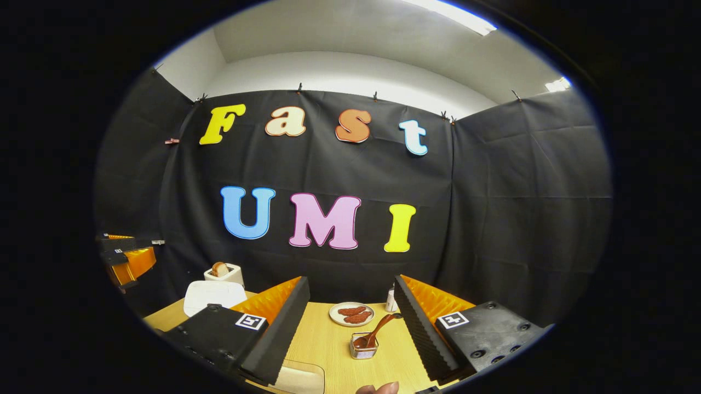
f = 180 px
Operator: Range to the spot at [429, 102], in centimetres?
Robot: Measured from the camera, the spot at [429, 102] is 112.5 cm away.
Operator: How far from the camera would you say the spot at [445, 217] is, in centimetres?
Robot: Along the camera's viewing axis, the spot at [445, 217] is 98.6 cm out.
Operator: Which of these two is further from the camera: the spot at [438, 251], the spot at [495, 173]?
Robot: Comparing how far the spot at [438, 251] and the spot at [495, 173] are from the camera, the farther is the spot at [438, 251].
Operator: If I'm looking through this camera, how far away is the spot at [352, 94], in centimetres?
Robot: The camera's distance to the spot at [352, 94] comes out to 97.0 cm.
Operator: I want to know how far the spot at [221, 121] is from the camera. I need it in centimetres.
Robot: Along the camera's viewing axis, the spot at [221, 121] is 72.0 cm out.
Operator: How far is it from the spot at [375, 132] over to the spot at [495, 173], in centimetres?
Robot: Measured point to point, the spot at [375, 132] and the spot at [495, 173] are 76.4 cm apart.
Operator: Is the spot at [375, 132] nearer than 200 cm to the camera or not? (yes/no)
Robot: yes
